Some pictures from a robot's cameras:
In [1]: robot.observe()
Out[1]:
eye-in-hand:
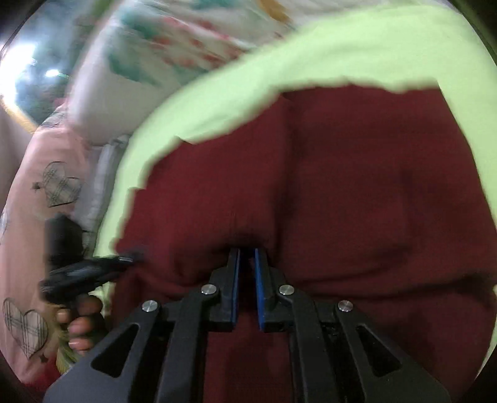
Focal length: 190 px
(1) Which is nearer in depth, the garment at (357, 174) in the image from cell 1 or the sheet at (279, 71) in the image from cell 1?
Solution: The garment
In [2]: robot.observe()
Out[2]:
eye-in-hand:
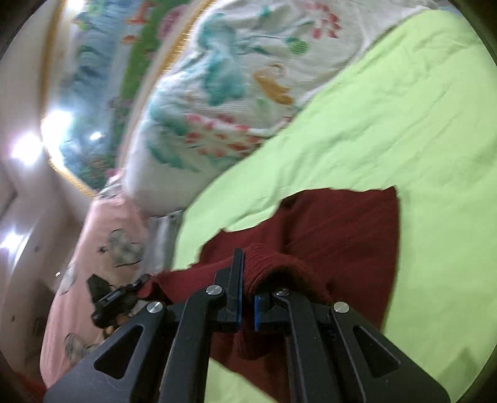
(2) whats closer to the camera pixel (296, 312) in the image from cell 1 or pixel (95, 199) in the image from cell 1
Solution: Pixel (296, 312) in the image from cell 1
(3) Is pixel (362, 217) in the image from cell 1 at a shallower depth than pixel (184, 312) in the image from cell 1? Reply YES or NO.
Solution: NO
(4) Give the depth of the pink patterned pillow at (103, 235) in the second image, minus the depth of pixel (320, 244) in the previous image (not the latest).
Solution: 61.4 centimeters
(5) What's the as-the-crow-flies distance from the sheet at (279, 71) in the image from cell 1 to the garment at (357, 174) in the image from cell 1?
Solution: 24.9 centimeters
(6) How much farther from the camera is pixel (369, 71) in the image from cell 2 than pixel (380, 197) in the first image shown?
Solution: 17.0 centimeters
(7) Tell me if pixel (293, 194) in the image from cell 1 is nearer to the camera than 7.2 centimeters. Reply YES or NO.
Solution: NO
